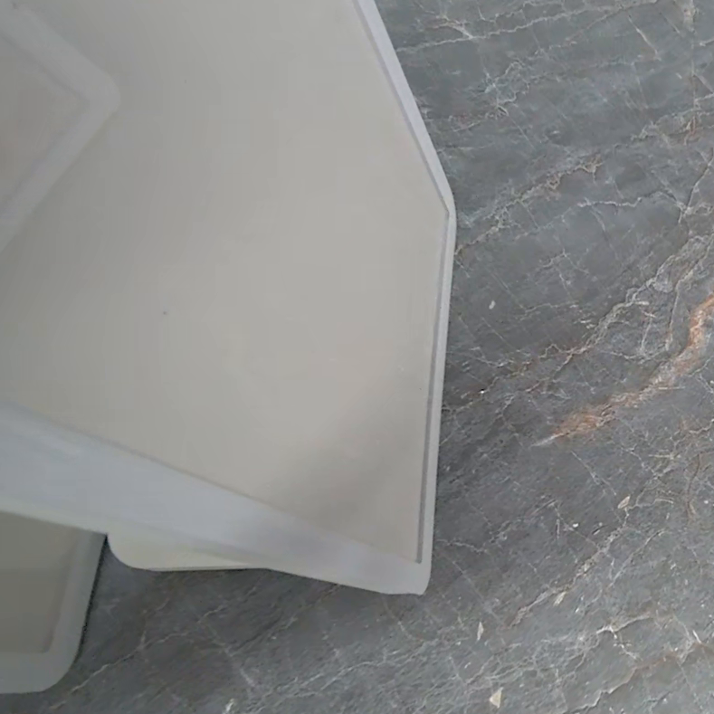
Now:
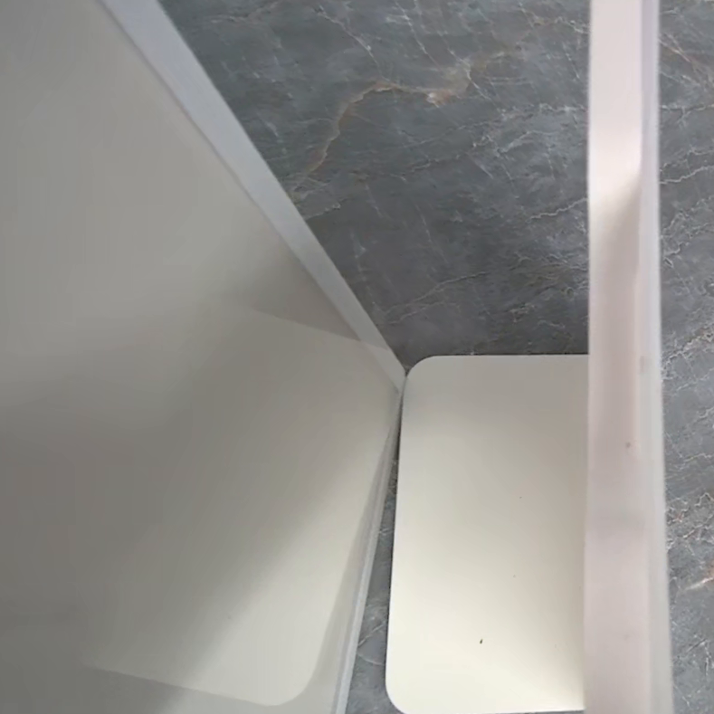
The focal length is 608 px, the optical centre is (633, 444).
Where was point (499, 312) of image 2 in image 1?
hidden
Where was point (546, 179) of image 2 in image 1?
hidden
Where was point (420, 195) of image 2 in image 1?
hidden
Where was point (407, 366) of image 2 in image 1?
hidden
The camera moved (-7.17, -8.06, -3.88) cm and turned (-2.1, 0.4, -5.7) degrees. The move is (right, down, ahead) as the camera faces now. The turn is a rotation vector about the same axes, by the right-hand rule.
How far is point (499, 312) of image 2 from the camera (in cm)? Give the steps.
Match in image 1: hidden, so can't triangulate
Estimated depth ≈ 30.3 cm
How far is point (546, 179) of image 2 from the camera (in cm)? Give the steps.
Match in image 1: hidden, so can't triangulate
Estimated depth ≈ 32.9 cm
